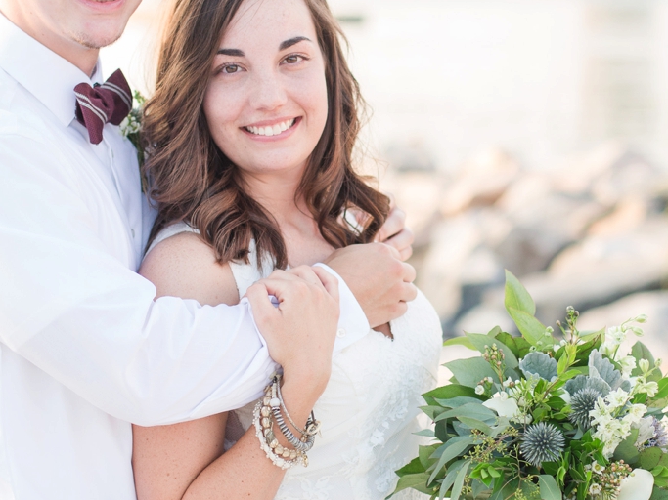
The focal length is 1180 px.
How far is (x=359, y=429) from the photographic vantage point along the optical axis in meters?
2.05

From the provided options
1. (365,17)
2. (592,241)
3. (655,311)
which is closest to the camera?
(655,311)

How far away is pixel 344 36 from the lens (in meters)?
2.30

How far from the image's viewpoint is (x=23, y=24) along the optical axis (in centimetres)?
202

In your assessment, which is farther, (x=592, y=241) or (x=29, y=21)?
(x=592, y=241)

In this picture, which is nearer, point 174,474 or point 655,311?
point 174,474

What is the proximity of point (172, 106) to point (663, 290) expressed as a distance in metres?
5.92

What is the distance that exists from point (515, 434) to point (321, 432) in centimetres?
34

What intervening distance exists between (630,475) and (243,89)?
92cm

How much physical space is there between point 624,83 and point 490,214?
57.2 ft

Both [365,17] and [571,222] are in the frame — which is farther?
[365,17]

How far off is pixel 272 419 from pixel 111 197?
0.45m

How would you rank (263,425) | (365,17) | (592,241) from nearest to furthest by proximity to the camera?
(263,425)
(592,241)
(365,17)

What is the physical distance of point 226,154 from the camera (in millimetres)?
2144

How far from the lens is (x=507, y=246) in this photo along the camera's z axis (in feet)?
30.6

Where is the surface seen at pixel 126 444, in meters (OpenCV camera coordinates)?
(-0.33, 0.31, 1.93)

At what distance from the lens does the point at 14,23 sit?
79.0 inches

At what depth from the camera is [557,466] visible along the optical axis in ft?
6.18

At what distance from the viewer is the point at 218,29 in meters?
2.07

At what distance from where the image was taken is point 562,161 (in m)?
15.6

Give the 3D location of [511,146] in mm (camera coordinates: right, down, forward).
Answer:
(2751, -1608, 18184)

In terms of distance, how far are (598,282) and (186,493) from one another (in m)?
6.06

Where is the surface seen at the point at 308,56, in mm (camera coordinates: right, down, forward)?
(-44, -346, 2120)
